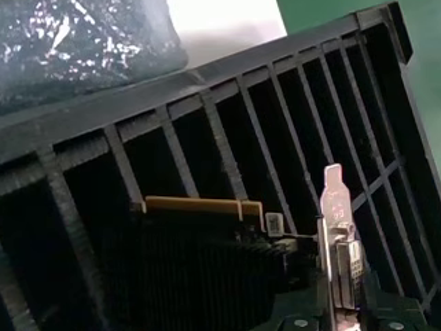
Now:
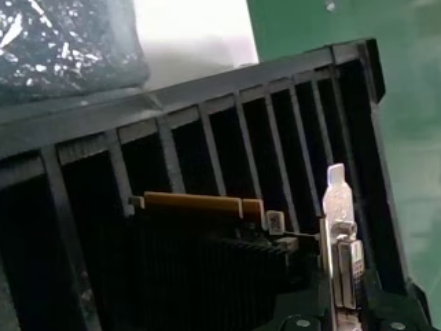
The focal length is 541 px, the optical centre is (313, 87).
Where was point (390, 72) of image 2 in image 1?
[417, 34]
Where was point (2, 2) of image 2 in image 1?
[49, 6]
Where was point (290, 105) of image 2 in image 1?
[322, 73]
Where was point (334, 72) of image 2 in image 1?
[361, 38]
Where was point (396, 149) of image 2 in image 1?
[435, 115]
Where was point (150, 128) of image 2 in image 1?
[196, 104]
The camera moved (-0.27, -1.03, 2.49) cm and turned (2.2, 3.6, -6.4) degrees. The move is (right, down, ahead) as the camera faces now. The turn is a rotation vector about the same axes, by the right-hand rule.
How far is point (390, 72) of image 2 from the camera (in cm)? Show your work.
In image 1: (417, 34)
Lens distortion: small
Without the rotation = (417, 34) rotated by (-2.2, -3.6, 6.4) degrees = (386, 65)
Disparity in y = 65 − 72 = -7 px, too small to triangulate
Depth ≈ 307.6 cm
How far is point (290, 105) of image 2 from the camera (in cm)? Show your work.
In image 1: (322, 73)
Lens distortion: small
Without the rotation = (322, 73) rotated by (-2.2, -3.6, 6.4) degrees = (288, 93)
Disparity in y = 93 − 105 = -12 px
Pixels from centre = 93 − 87 = 6 px
Depth = (focal length × move down − pixels from centre × move ahead) ÷ disparity = (541 × (-1.03) − 6 × 2.49) ÷ (-12) = (-557.23 − 14.94) ÷ (-12) = -572.17 ÷ (-12) = 47.7 cm
